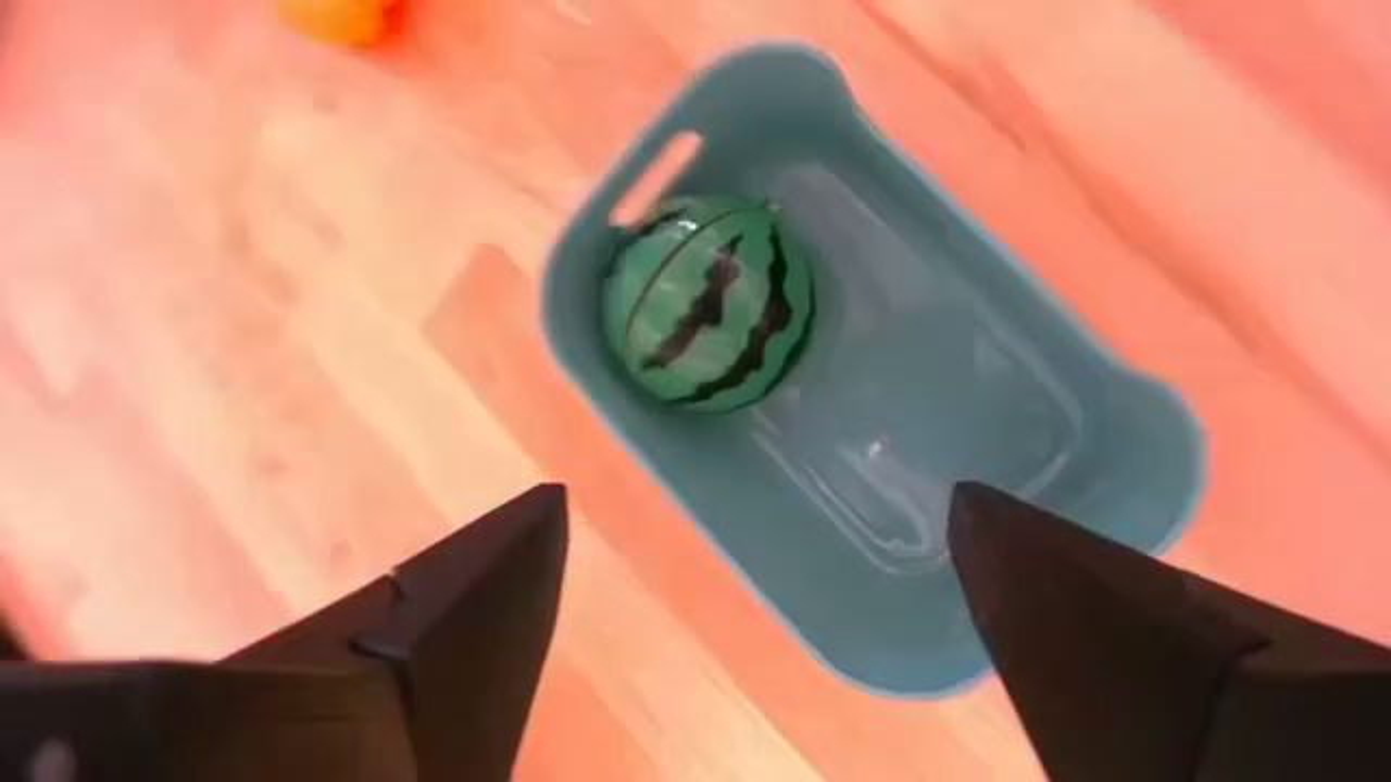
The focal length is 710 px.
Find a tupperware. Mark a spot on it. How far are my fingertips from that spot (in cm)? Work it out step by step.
Where the fingertips would meet: pixel (766, 520), depth: about 11.0 cm
Tupperware: pixel (1087, 470), depth: about 19.4 cm
Forward = object depth - fingertip depth = 19.4 - 11.0 = 8.4 cm
Right of the fingertips: about 9.7 cm
Down from the fingertips: about 0.1 cm
Straight-line distance = sqrt(forward^2 + right^2 + down^2) = sqrt(8.4^2 + 9.7^2 + 0.1^2) = 12.8 cm
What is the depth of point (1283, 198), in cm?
18.0
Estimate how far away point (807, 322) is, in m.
0.183
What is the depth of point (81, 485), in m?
0.335
